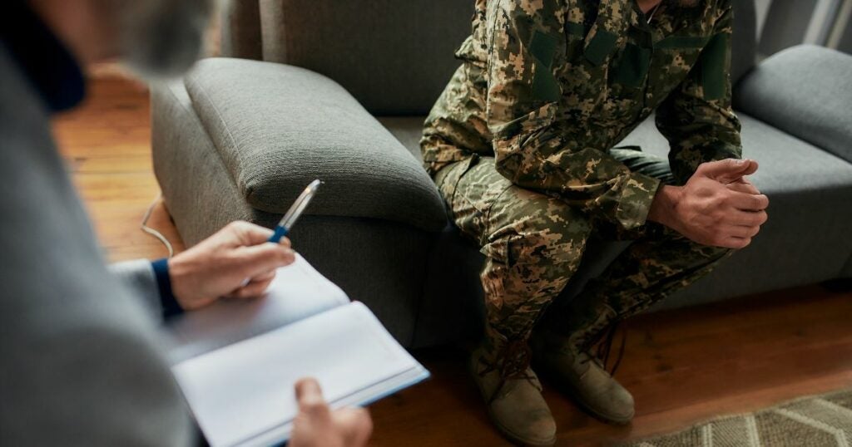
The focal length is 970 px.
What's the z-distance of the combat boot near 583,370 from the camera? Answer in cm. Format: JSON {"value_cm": 195}
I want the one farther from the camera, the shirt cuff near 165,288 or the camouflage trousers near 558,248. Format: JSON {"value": "camouflage trousers"}
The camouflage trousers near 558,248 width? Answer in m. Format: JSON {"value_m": 0.45}
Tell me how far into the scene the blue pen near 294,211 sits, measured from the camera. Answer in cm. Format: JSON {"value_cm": 135}
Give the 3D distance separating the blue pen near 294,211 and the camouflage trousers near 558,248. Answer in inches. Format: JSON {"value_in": 21}
